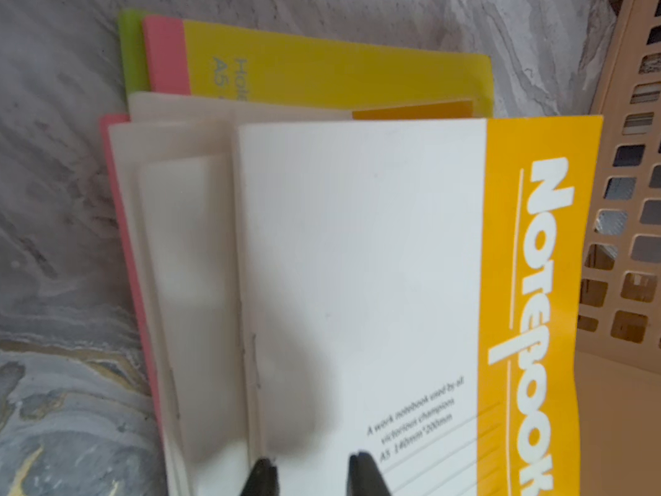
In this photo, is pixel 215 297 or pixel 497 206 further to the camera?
pixel 497 206

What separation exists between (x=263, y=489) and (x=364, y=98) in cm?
11.7

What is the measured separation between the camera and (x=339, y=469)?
0.11 meters

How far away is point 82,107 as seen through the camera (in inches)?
4.12

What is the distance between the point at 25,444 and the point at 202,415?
2.01 inches

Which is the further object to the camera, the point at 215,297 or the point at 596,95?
the point at 596,95

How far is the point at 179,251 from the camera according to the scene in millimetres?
89

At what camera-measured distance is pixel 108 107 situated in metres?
0.11

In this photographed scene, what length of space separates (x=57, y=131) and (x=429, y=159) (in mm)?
98

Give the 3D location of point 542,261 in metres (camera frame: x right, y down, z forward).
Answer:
(0.075, 0.004, 0.153)

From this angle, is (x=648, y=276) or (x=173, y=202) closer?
(x=173, y=202)

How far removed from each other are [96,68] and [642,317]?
0.26 metres

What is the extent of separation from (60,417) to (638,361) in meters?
0.25

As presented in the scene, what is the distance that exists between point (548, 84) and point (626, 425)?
0.563 feet

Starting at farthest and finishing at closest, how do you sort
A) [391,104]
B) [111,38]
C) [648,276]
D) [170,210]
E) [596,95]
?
[596,95], [648,276], [391,104], [111,38], [170,210]

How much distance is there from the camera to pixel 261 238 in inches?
3.57

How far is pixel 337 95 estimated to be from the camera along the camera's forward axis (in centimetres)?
14.0

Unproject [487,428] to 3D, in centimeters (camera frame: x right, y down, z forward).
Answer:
(5.4, 5.8, 14.8)

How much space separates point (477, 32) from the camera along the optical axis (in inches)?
7.79

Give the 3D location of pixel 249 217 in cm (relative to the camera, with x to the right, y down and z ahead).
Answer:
(-1.8, -0.6, 8.9)

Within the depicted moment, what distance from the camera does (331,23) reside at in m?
0.15

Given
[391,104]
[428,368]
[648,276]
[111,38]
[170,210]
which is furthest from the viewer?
[648,276]

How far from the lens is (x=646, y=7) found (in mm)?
275
